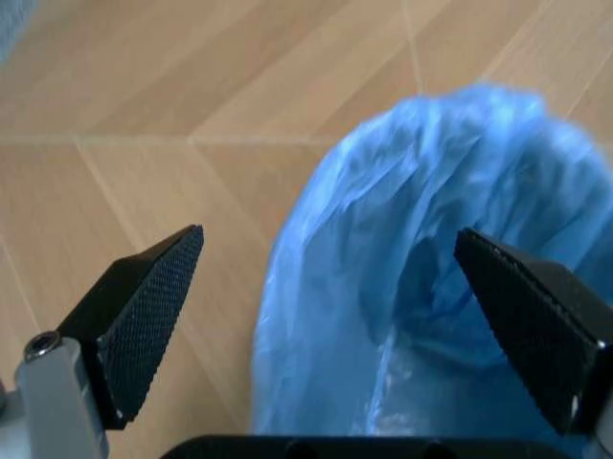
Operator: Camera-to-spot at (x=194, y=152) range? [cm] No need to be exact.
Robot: 49 cm
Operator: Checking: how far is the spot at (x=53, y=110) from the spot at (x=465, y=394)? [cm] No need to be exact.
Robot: 70 cm
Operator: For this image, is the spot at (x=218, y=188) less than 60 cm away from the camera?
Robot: Yes
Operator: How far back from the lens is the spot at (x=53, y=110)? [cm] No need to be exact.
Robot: 53 cm
